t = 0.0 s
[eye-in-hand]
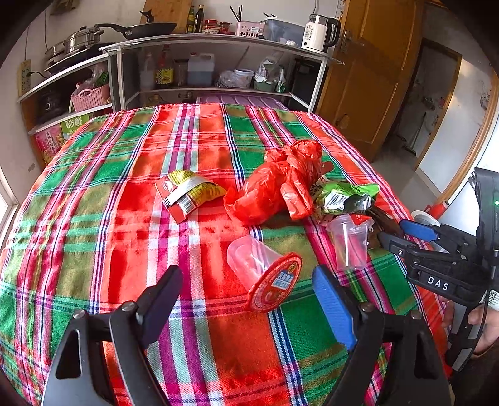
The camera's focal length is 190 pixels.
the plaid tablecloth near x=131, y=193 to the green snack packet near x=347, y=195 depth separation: 2.6 cm
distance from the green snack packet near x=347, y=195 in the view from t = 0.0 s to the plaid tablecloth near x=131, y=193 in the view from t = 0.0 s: 19.6 cm
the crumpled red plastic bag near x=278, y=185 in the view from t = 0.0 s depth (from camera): 14.8 cm
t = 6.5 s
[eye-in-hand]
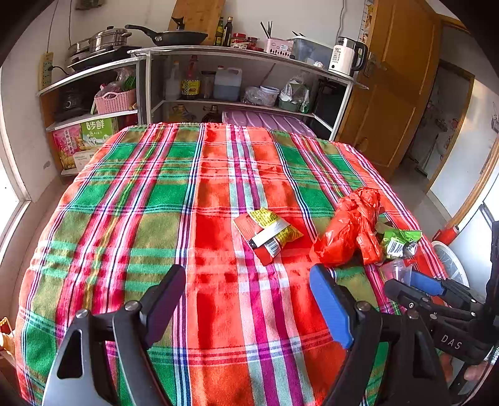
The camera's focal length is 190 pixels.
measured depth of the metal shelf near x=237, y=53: 62.6 cm
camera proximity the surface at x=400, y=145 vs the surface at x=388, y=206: the surface at x=388, y=206
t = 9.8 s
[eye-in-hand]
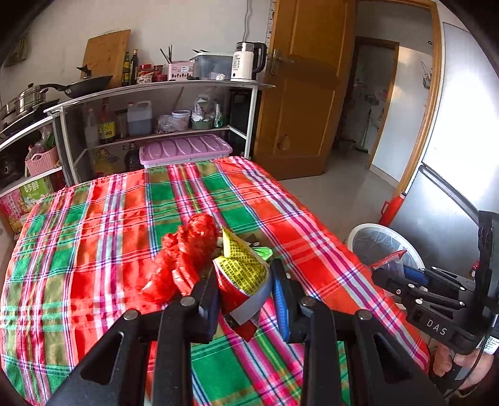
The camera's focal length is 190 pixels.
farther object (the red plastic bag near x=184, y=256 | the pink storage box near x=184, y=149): the pink storage box
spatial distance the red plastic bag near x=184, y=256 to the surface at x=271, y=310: 10.6 cm
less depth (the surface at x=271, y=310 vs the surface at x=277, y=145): the surface at x=271, y=310
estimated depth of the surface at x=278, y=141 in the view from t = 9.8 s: 125.8 cm
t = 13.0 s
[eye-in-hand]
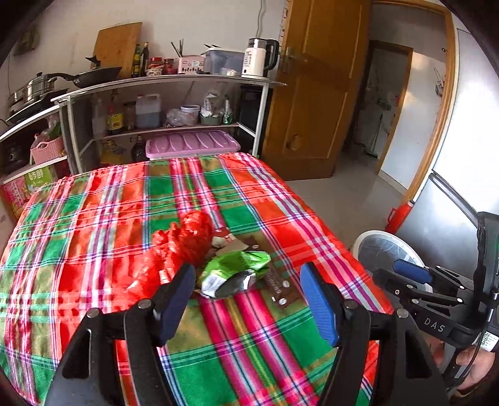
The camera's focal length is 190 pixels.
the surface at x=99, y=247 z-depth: 19.1 cm
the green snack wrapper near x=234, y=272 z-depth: 15.4 cm
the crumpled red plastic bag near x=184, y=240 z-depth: 16.9 cm
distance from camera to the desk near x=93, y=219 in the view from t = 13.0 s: 22.4 cm
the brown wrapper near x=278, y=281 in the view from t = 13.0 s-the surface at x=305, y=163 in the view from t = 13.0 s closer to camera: the brown wrapper near x=278, y=281 in the view from t = 13.0 s
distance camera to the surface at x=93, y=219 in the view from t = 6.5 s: 15.7 cm
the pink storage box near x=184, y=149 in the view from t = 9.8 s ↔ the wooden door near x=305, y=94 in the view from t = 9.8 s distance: 88.9 cm
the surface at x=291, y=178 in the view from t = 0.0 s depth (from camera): 14.8 cm
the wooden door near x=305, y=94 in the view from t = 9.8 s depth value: 108.9 cm
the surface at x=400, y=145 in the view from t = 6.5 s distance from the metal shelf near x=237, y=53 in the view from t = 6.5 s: 137.9 cm
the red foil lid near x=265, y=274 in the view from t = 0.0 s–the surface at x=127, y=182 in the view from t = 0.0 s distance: 17.0 cm
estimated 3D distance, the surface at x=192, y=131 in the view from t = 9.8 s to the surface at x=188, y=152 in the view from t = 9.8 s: 22.6 cm
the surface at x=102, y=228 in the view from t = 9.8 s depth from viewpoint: 23.5 cm
